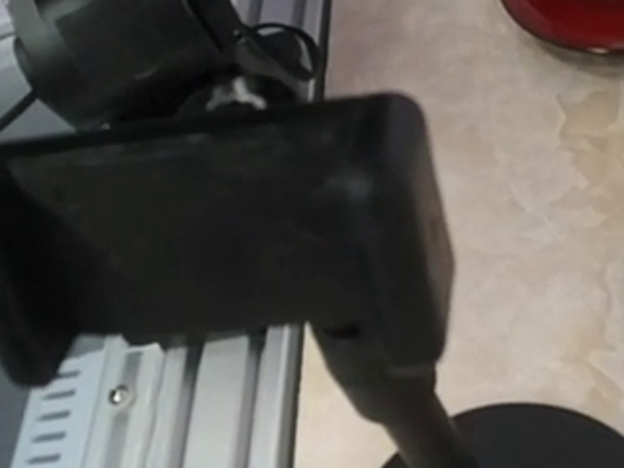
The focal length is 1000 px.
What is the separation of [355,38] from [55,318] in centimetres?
40.2

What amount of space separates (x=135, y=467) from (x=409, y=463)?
0.18 m

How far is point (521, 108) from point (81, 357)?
0.23m

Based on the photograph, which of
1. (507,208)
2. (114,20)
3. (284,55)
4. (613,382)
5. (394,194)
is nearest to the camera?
(394,194)

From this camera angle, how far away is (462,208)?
1.396 ft

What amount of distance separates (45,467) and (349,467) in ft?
0.46

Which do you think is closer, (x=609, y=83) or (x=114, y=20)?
(x=114, y=20)

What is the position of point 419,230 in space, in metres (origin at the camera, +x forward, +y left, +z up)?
(0.132, -0.014, 0.000)

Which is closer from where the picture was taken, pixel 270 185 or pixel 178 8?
pixel 270 185

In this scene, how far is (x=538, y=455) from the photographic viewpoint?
1.054 feet

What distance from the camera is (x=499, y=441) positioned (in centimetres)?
33.0

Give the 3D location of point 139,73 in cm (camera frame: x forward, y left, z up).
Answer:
(39.0, 6.8, 6.3)

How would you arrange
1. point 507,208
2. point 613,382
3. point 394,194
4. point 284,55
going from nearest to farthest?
1. point 394,194
2. point 613,382
3. point 507,208
4. point 284,55

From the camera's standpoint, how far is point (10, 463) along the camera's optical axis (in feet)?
1.41

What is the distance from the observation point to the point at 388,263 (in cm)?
13.2

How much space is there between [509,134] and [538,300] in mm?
95

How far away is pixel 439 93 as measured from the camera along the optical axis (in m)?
0.48

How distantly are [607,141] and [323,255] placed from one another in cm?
30.0

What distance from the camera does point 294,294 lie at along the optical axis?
15.4 centimetres

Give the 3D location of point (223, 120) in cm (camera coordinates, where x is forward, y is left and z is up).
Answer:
(14.3, 1.3, 1.6)

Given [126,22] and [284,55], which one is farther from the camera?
[284,55]

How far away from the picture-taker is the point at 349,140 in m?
0.13

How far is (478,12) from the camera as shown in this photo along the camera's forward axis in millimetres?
508
